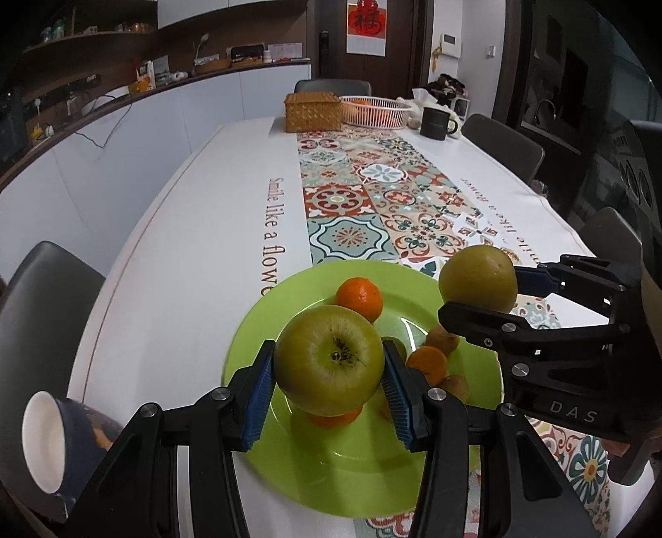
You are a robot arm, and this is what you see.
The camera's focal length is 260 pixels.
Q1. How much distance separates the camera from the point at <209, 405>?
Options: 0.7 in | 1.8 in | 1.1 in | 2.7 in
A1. 2.7 in

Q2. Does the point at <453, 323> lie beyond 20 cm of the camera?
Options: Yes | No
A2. No

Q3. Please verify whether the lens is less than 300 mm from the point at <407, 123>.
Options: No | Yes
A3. No

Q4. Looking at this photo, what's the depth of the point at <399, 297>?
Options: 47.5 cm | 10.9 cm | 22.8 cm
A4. 22.8 cm

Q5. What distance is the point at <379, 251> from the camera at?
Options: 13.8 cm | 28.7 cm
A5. 28.7 cm

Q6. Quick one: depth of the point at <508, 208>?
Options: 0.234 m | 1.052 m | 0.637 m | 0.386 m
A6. 0.386 m

